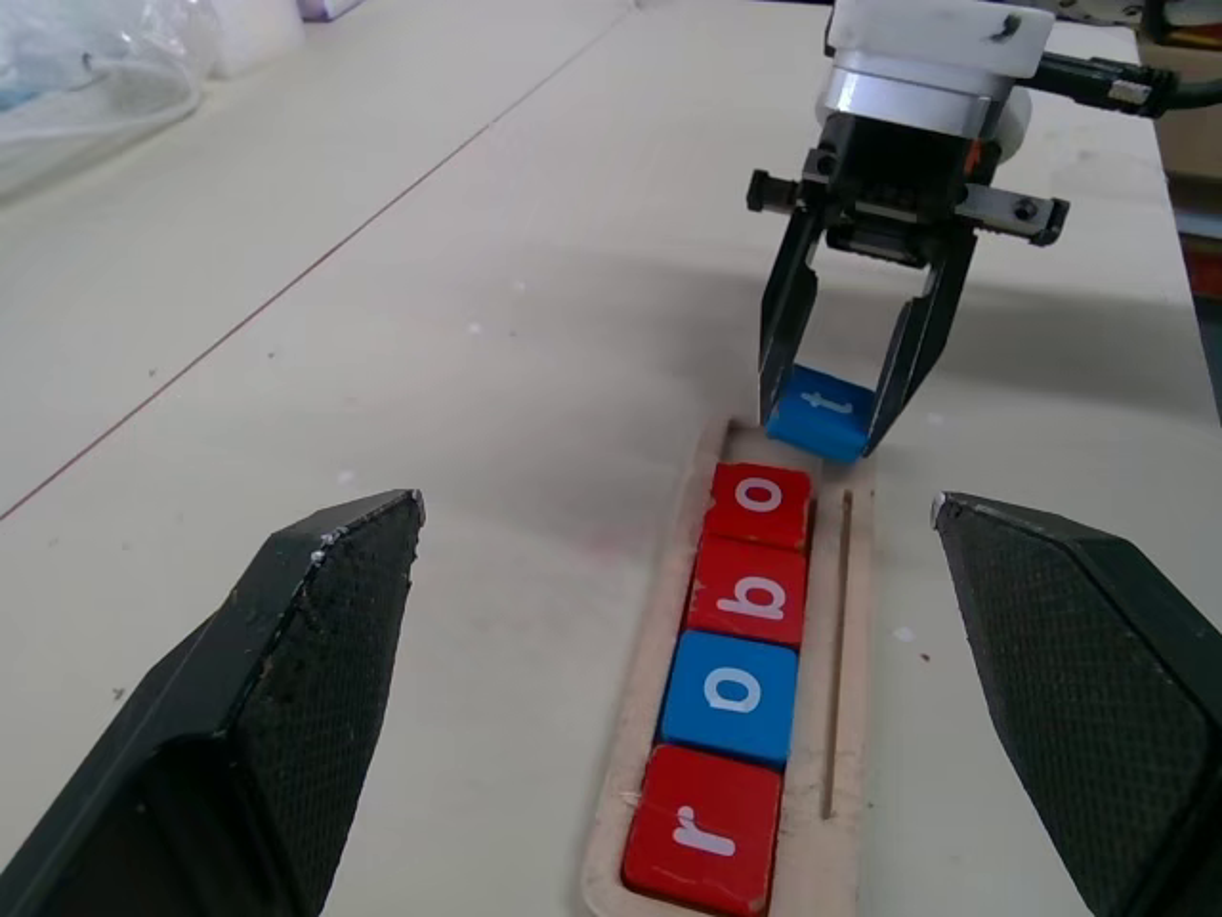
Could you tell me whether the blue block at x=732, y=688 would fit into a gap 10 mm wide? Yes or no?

No

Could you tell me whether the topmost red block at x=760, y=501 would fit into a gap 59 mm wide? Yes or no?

Yes

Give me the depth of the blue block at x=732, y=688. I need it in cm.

19.4 cm

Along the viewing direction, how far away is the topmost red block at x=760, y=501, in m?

0.236 m

